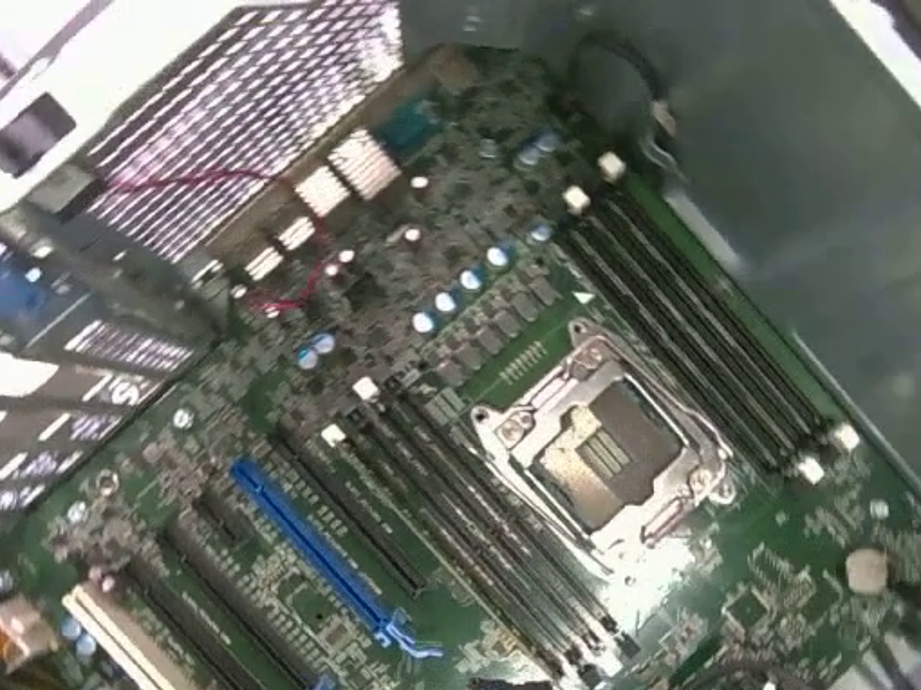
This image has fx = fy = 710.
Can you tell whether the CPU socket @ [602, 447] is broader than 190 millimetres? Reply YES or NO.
NO
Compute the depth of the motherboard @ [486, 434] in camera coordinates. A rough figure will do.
Maybe 0.30 metres.
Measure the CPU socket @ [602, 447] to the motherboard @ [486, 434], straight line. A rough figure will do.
It comes to 0.05 metres.
